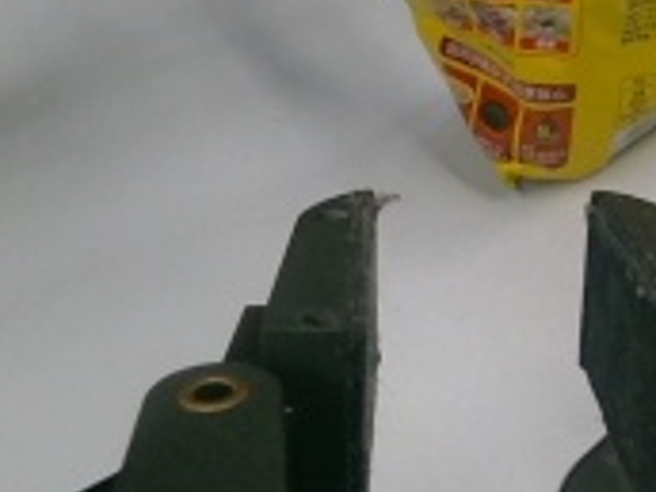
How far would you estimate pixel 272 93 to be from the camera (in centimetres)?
34.4

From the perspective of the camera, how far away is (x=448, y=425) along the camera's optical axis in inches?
9.33

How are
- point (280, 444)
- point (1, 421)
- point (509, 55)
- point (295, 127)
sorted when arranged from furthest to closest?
point (295, 127) → point (1, 421) → point (509, 55) → point (280, 444)

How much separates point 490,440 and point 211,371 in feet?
0.563

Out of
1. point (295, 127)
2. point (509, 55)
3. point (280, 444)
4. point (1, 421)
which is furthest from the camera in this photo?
point (295, 127)

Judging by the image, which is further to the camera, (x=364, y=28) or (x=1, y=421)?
(x=364, y=28)

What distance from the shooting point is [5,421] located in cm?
27.7

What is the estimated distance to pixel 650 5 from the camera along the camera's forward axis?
0.227 metres

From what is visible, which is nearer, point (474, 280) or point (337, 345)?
point (337, 345)

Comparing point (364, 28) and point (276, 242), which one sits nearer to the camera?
point (276, 242)

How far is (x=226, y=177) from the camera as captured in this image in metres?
0.320

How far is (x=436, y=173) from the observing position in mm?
297

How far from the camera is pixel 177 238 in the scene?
307 millimetres

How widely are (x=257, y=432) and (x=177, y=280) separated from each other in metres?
0.233

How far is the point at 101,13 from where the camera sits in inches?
16.01

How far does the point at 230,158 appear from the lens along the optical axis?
0.327m

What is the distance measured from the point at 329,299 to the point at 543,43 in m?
0.175

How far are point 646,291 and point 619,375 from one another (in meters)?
0.013

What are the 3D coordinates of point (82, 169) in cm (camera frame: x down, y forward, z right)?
(-3.1, 34.2, -9.7)

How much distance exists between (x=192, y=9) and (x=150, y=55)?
0.033 metres

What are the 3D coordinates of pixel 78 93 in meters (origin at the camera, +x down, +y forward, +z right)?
(-0.067, 0.373, -0.107)

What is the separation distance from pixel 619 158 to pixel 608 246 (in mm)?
206

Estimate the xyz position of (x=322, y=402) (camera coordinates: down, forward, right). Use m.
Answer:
(0.014, 0.077, 0.000)
